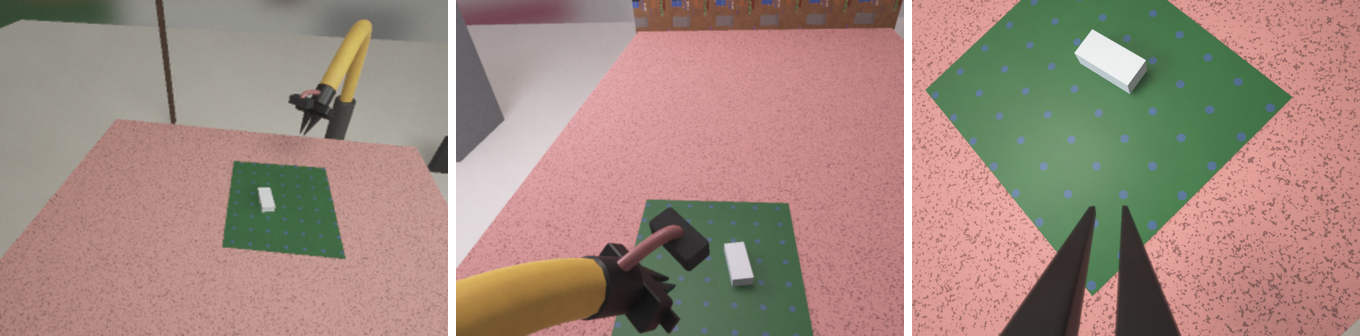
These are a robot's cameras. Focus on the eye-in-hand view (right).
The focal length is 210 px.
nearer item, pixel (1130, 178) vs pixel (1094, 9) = Pixel (1130, 178).
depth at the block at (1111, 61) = 9.4 in.
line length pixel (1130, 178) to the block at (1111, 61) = 5.3 in.
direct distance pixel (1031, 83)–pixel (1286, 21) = 12.4 in.
